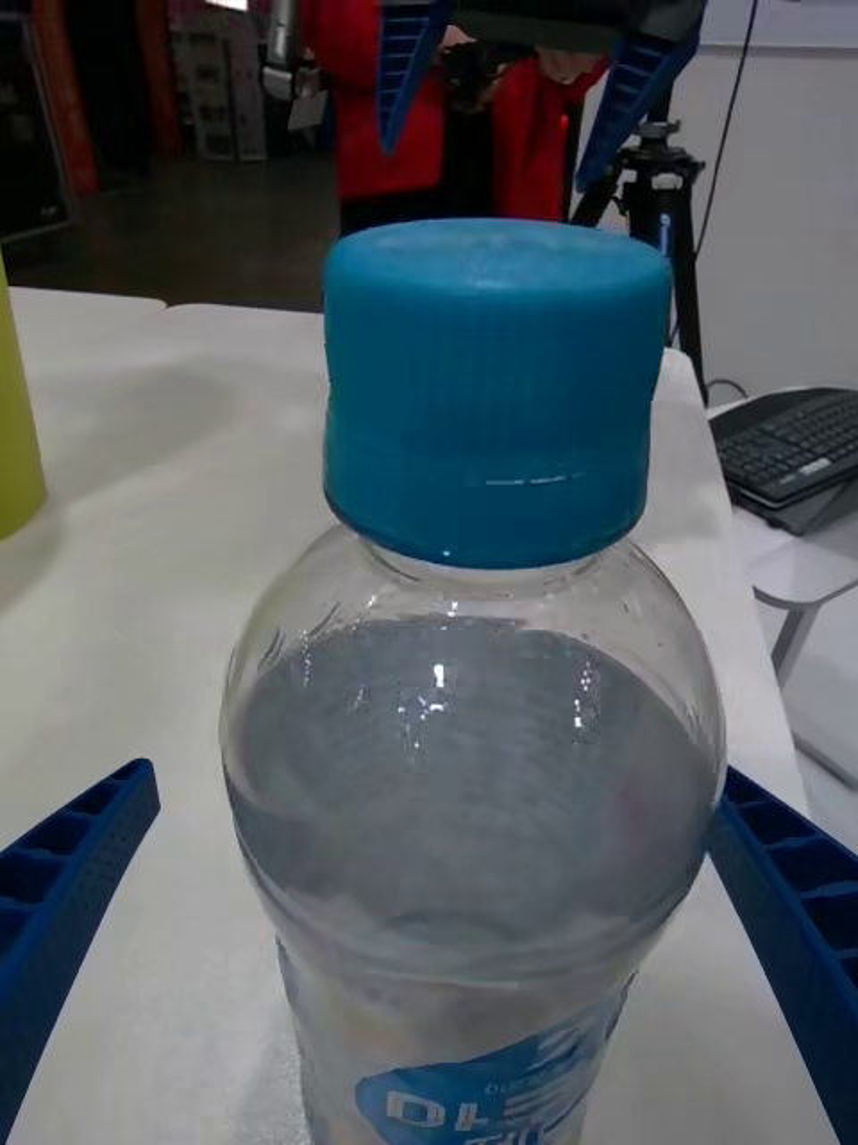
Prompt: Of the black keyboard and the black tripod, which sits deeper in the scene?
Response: black tripod

